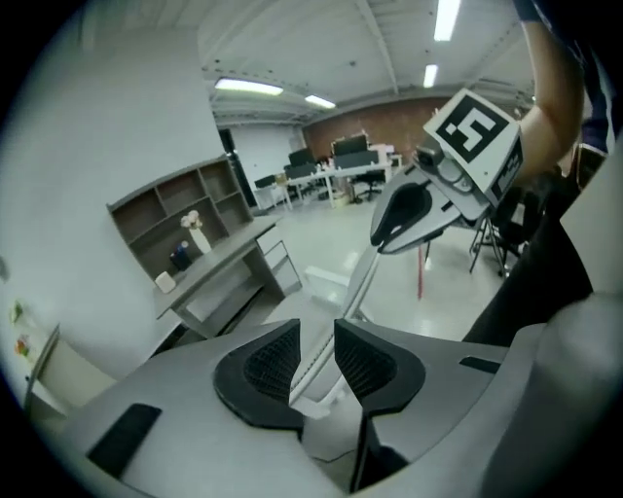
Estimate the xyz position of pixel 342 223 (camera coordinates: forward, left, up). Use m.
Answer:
(2.348, -0.469, 0.421)

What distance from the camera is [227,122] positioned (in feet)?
8.634

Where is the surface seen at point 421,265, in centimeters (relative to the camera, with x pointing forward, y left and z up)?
(116.5, -99.4, -14.7)

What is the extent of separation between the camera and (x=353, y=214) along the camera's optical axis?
2.524 m

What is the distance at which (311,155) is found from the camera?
103.46 inches

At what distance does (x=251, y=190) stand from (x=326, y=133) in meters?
3.409

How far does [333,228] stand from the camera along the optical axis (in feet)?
7.427

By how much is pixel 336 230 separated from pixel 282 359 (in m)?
2.171

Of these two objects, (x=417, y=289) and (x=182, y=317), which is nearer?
(x=182, y=317)

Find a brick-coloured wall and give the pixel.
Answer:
(381, 117)

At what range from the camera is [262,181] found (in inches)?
139.81

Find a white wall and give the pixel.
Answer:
(98, 127)

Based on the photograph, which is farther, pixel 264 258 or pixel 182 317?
pixel 264 258

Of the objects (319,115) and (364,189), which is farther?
(319,115)

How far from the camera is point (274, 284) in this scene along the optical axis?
3.887 ft

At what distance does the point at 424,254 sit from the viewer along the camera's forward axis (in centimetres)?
125.8

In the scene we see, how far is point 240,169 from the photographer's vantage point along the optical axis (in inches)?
136.23

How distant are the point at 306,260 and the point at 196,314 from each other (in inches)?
48.76

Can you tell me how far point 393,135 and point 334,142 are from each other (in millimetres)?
2915
